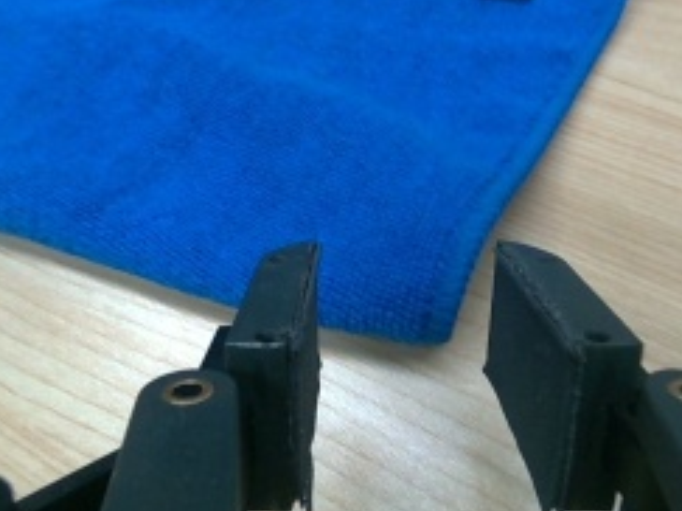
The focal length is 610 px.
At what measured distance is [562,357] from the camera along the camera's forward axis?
7.4 cm

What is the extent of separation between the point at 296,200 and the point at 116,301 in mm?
54

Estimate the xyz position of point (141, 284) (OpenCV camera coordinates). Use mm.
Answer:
(-53, 8, 164)

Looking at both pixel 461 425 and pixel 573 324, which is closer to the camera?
pixel 573 324

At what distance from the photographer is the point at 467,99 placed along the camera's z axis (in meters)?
0.186

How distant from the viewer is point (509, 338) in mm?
94

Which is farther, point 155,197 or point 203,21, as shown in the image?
point 203,21

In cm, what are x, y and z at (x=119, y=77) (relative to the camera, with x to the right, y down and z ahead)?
(-7.5, -6.0, 20.7)

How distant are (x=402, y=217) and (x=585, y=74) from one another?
0.081 meters

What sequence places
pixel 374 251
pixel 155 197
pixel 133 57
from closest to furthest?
pixel 374 251 < pixel 155 197 < pixel 133 57

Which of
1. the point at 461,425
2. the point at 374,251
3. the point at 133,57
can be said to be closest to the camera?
the point at 461,425

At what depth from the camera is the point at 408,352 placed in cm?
14.3

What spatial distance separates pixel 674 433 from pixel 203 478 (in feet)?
0.152

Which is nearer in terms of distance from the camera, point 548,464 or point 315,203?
point 548,464

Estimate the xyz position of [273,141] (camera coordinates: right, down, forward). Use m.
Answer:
(-0.020, -0.034, 0.181)

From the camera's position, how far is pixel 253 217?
0.167 meters

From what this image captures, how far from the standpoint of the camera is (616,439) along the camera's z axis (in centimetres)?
7.2

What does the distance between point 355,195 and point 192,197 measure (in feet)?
0.153

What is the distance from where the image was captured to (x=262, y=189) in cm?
17.2

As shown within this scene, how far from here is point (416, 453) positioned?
13.0cm

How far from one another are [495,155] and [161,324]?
0.101m

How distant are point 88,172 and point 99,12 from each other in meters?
0.083

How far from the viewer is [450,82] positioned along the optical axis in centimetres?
19.2
